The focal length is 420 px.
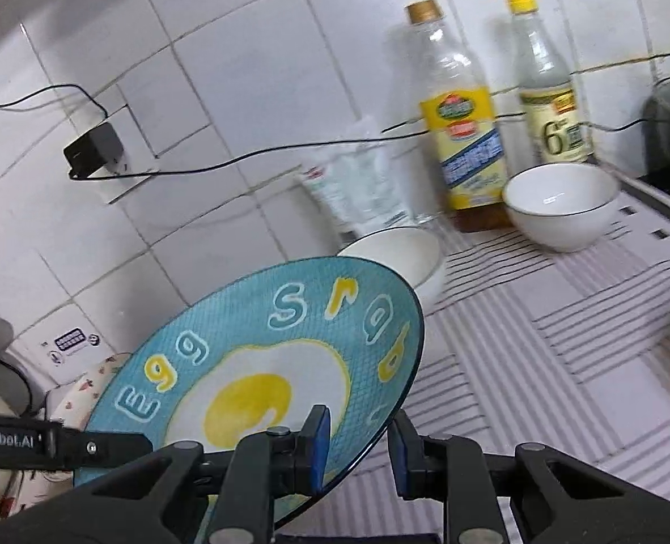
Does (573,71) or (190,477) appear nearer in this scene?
(190,477)

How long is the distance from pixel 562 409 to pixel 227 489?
0.255 metres

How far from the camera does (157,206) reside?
0.482m

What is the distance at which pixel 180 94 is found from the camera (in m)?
0.422

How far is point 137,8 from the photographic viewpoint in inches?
14.23

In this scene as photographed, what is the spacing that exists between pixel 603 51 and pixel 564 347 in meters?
0.442

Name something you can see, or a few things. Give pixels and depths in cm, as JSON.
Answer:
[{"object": "plastic bag", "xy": [356, 185], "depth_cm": 45.2}, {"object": "charger", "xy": [92, 148], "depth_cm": 36.5}]

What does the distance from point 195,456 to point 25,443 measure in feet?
0.297

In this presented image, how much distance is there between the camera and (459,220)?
1.529 feet

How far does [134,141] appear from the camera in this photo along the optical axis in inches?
17.21

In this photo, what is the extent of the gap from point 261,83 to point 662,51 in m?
0.590

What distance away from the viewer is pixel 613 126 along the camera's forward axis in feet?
1.600

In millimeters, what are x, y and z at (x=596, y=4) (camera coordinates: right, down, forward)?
(340, -377, 399)

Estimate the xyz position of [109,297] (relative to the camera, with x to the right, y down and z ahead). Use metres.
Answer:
(-0.317, 0.029, 0.527)

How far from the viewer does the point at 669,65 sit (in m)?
0.439

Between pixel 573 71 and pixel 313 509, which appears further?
pixel 573 71

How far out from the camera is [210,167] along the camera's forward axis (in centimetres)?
46.9

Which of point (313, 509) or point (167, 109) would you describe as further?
point (167, 109)
